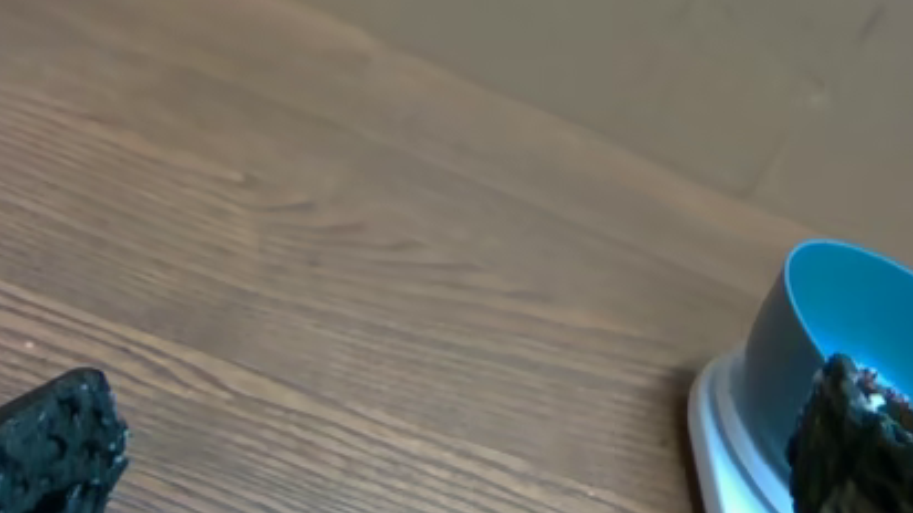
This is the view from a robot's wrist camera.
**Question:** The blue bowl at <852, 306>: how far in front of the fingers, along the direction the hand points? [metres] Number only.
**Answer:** 0.247

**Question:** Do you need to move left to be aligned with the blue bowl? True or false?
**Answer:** false

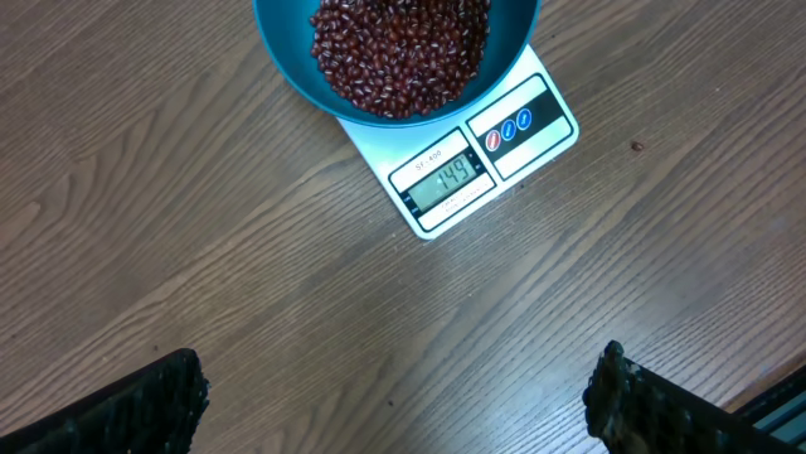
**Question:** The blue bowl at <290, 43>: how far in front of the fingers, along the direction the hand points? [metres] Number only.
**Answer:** 0.225

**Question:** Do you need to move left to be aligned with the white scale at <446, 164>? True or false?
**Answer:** false

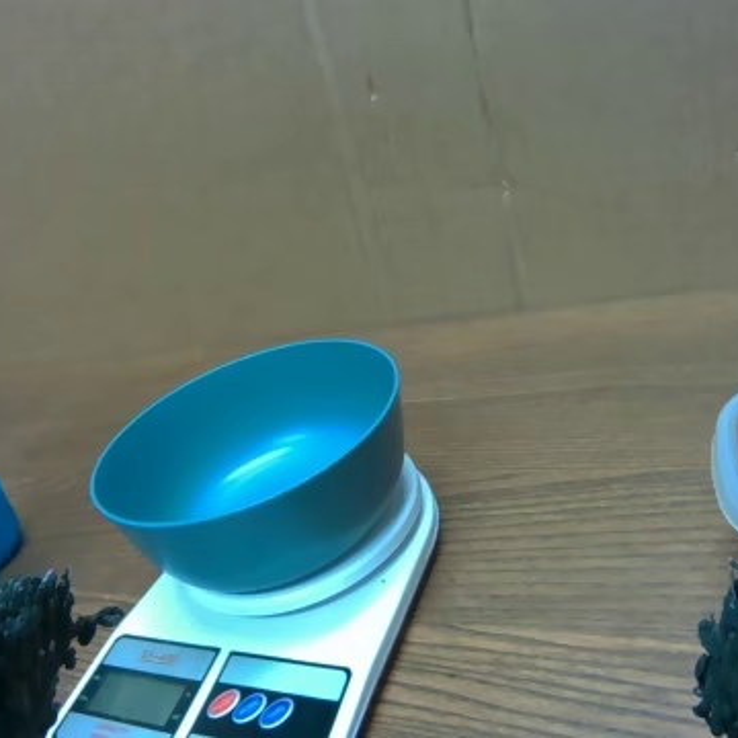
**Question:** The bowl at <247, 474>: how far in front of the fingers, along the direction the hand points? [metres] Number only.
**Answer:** 0.280

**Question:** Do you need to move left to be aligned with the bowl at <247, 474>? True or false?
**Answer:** true

